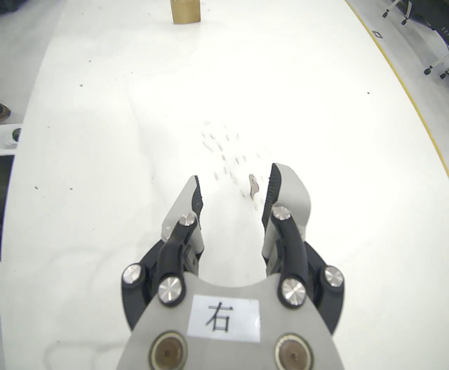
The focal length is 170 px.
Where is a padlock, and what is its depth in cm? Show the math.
Pixel: (186, 13)
Opposite edges: (171, 12), (200, 12)
Apparent size = 200 - 171 = 29 px
Actual size: about 4.5 cm
Distance from the camera = focal length * actual size / apparent size = 170 * 4.5 / 29 = 26.4 cm
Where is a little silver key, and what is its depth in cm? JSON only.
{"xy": [253, 185], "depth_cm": 18.6}
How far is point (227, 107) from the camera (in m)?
0.218
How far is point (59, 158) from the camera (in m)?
0.177
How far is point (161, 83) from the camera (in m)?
0.221
